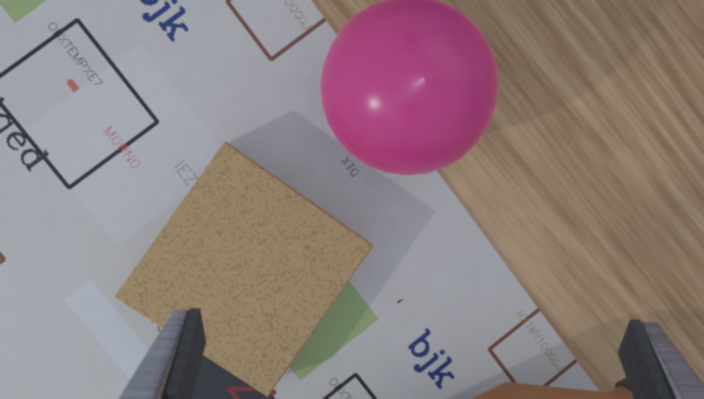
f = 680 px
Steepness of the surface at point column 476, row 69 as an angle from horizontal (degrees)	36°
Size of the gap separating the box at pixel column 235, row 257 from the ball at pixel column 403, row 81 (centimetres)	2.5 cm
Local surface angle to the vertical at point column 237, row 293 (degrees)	90°
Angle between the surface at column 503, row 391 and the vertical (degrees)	1°
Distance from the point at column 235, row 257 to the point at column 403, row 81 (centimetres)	9.7 cm
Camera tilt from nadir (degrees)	7°
